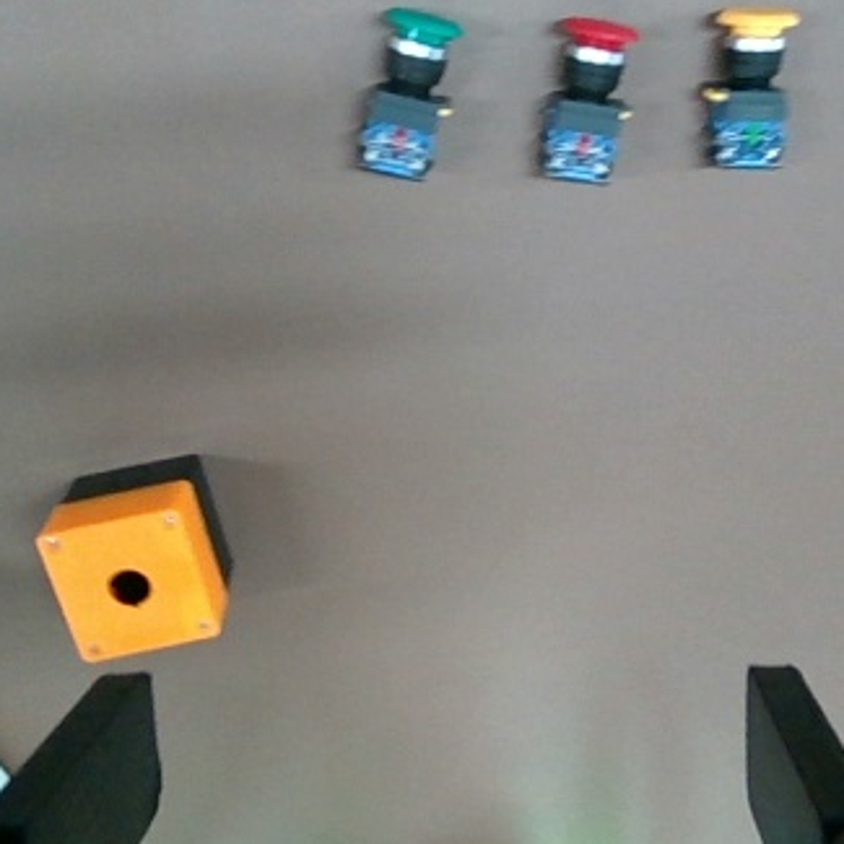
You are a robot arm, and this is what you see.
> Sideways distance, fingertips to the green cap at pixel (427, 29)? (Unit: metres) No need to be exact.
left by 0.03m
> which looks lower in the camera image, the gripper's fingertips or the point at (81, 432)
the gripper's fingertips
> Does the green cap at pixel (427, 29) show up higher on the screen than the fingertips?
yes
